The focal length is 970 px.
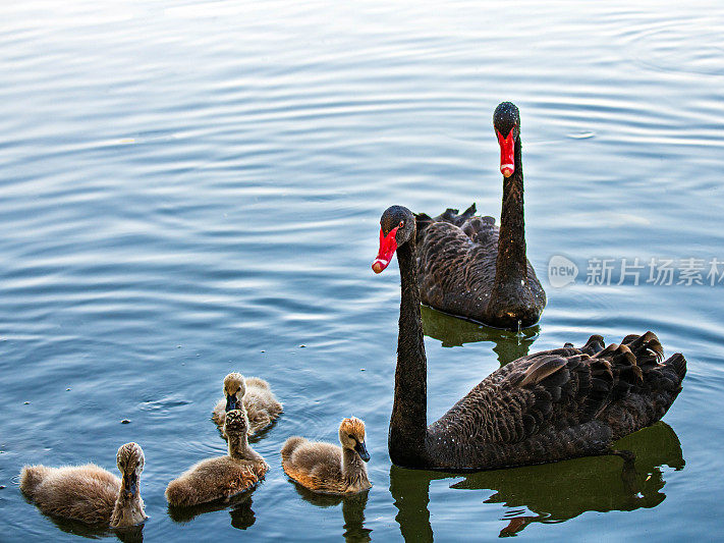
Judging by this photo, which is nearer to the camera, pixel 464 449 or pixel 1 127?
pixel 464 449

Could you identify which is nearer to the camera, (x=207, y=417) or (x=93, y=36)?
(x=207, y=417)

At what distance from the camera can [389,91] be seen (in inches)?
470

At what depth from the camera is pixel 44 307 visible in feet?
23.4

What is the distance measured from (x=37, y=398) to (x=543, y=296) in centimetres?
341

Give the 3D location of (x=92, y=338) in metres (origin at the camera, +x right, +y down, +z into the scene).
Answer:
(-1.84, 0.46, 6.65)

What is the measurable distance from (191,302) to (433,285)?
178 cm

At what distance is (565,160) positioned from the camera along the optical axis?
9.57 m

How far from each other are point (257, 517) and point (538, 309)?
2764 mm

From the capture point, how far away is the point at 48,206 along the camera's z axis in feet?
30.0

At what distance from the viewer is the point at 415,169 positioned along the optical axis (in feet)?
31.2

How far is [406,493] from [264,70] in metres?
8.92

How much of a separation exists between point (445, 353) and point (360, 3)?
34.9ft

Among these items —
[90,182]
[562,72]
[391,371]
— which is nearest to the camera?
[391,371]

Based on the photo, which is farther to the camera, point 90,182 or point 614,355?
point 90,182

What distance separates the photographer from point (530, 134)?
33.4ft

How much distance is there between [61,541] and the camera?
181 inches

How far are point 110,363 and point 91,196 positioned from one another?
11.2 ft

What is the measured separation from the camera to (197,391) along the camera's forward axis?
5.87 metres

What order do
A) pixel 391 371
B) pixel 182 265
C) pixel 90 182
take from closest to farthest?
pixel 391 371 < pixel 182 265 < pixel 90 182

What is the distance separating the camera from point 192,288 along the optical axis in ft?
24.1

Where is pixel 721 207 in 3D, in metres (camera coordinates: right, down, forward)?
(3.00, -0.54, 8.13)

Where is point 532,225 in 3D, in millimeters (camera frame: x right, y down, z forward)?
(1439, -388, 8235)
